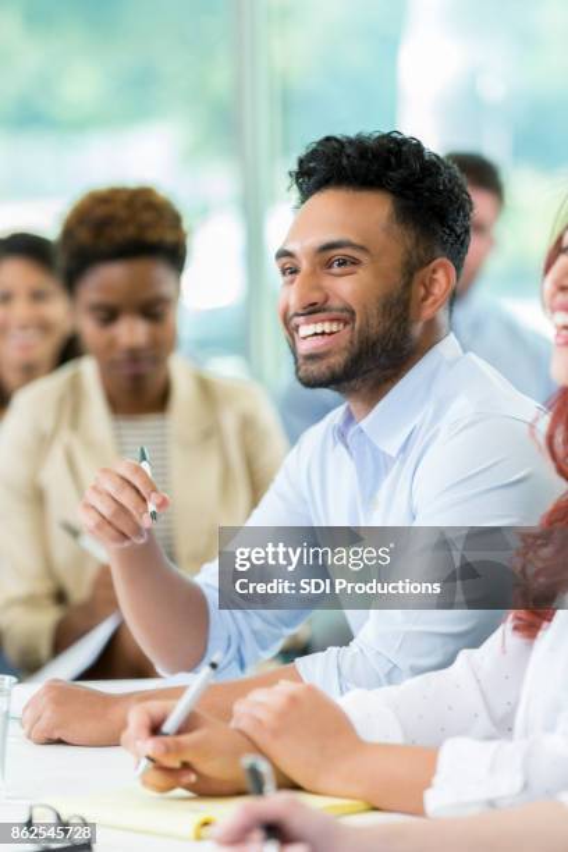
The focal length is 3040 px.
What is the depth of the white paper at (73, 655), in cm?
419.9
